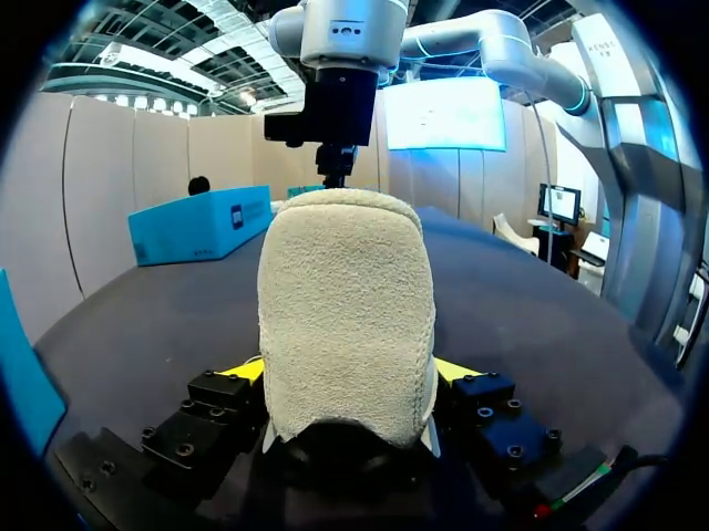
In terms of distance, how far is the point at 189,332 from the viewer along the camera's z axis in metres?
0.196

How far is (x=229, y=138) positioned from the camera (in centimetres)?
210.5

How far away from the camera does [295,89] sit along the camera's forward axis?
393.1 cm

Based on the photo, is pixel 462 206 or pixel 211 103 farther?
pixel 211 103

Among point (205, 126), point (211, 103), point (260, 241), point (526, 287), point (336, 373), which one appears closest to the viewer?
point (336, 373)

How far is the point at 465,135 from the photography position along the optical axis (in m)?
1.450

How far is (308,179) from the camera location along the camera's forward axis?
2.355 m

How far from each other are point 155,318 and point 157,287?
5.22 inches

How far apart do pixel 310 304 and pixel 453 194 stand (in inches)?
92.20

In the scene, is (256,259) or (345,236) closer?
(345,236)

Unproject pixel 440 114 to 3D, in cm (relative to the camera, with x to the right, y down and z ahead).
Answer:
(71.0, -127.1, 149.6)

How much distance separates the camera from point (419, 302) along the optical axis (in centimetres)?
6.3

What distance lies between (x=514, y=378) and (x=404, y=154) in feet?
7.633

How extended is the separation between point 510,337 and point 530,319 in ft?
0.165

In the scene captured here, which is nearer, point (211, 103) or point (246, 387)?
point (246, 387)

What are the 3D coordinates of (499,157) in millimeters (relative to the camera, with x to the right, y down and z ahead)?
(1439, -1117, 1781)

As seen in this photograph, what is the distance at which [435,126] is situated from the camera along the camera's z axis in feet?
5.127

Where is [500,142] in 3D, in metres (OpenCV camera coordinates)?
(1.103, -0.966, 1.303)

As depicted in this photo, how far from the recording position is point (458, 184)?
1995 mm

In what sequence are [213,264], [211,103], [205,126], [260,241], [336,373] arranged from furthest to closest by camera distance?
[211,103] > [205,126] > [260,241] > [213,264] > [336,373]

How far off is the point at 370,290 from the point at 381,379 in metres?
0.025

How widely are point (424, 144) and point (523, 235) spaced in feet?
4.745

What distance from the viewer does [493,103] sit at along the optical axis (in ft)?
3.914
